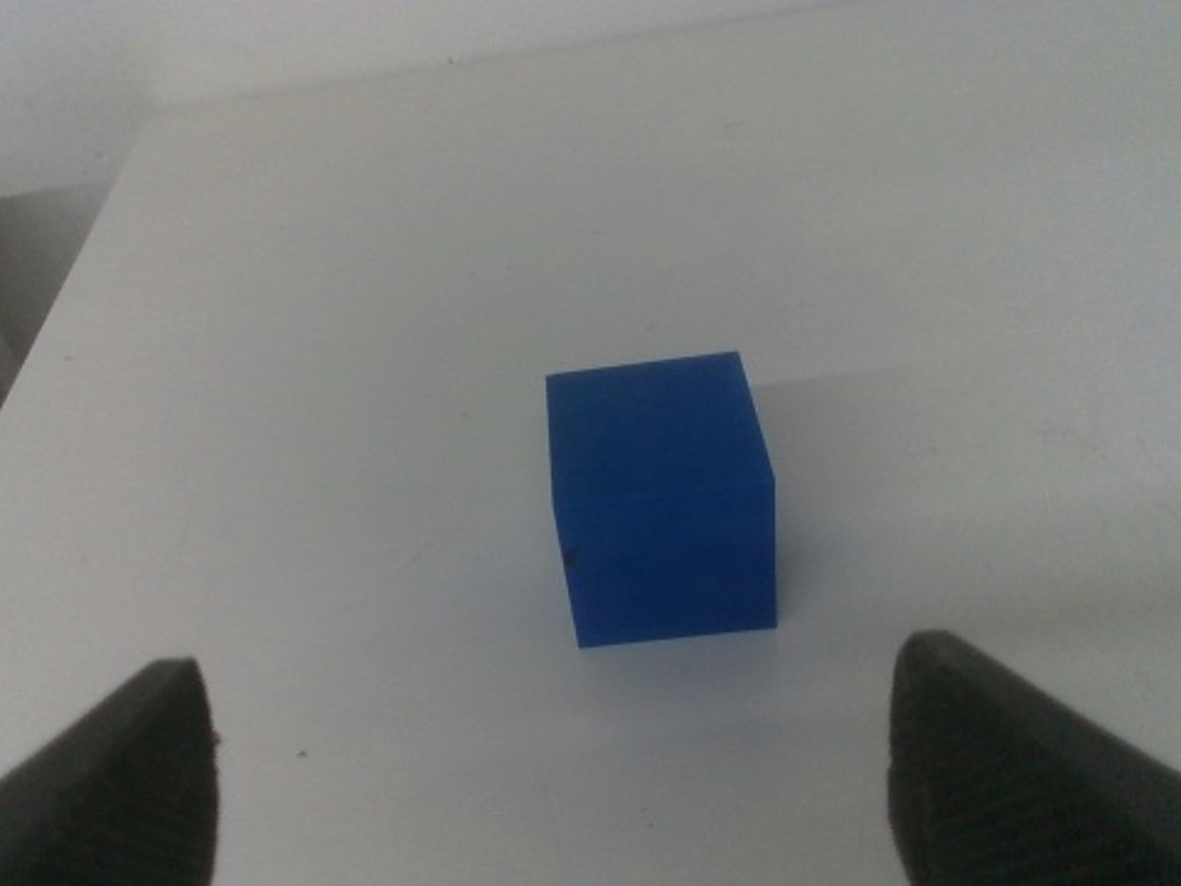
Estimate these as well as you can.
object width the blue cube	4.6 cm.
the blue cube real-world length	6.4 cm.
